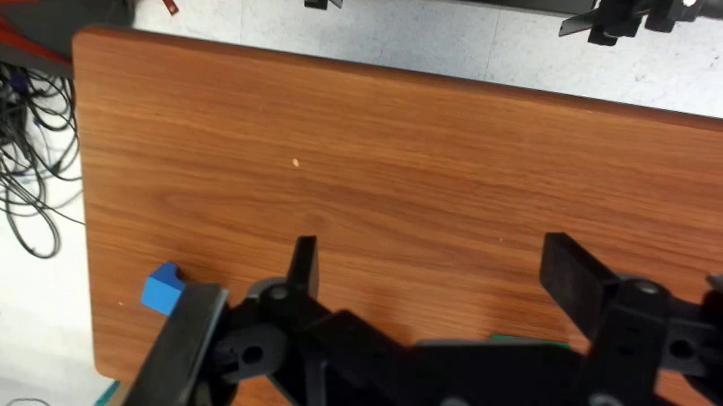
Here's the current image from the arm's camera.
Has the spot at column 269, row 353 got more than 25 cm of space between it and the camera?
no
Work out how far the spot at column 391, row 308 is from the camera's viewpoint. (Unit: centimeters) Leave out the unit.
35
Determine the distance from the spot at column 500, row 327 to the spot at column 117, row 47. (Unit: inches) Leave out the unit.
15
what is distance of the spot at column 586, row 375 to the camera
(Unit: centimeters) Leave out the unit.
8
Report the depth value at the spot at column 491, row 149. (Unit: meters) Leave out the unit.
0.30
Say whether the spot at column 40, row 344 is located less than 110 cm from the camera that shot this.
no
